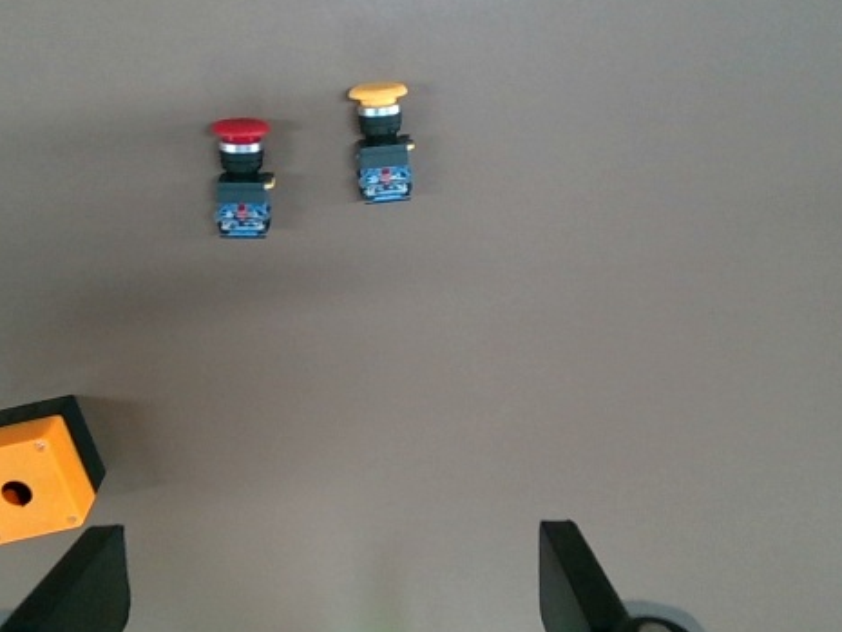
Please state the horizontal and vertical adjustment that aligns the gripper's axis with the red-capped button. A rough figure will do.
left by 3 inches, up by 5 inches
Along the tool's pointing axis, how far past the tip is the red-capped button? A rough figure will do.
12 inches
